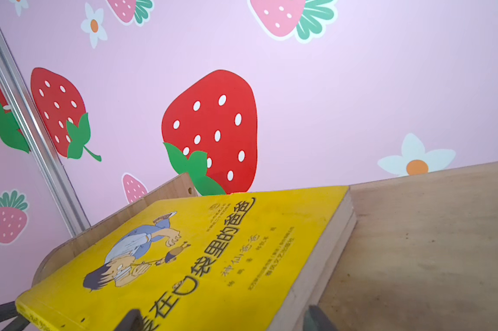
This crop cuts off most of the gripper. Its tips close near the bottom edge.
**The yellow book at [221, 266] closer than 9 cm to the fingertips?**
Yes

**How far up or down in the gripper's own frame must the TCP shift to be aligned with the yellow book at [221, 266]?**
3.3 cm down

